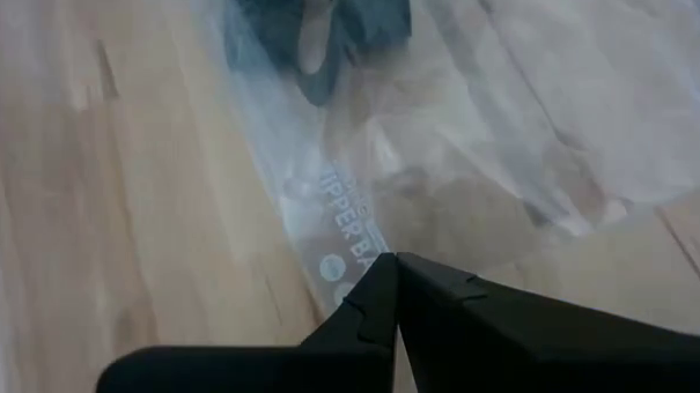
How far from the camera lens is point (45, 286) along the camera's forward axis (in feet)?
0.404

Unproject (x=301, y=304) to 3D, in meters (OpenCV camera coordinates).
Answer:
(-0.014, 0.032, 0.110)

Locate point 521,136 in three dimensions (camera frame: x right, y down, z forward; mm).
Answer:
(52, -18, 113)

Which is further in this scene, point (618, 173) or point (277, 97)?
point (277, 97)

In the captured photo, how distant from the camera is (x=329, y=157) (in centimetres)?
12.0

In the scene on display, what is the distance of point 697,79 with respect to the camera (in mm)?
109

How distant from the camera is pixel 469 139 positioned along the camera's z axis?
0.115 metres

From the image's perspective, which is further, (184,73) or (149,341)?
(184,73)

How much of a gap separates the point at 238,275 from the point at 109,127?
2.89 inches

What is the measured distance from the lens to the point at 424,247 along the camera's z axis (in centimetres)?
10.9

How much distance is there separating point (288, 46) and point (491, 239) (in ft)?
0.302

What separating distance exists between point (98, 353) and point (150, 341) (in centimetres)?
1.8

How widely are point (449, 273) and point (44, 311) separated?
0.420 feet

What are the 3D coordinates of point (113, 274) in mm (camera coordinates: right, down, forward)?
(-76, 25, 121)

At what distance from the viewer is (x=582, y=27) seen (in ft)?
0.387

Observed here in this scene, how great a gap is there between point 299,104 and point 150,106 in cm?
5.4

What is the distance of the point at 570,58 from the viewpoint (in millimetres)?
116

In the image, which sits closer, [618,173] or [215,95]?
[618,173]

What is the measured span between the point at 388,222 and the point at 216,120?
67 mm

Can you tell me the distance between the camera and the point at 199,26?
13.9 centimetres

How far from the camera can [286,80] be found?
5.02 inches
